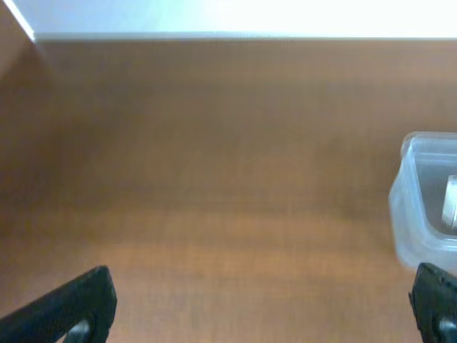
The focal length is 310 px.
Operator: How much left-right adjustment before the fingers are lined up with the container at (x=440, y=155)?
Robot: Roughly 21.7 cm right for the container at (x=440, y=155).
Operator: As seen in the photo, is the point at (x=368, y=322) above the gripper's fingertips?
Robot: No.
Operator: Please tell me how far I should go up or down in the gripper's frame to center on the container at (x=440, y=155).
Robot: The gripper should go 7.8 cm down.
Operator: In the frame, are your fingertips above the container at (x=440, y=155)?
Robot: No.
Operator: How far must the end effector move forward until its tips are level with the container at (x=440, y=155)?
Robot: 28.4 cm ahead.
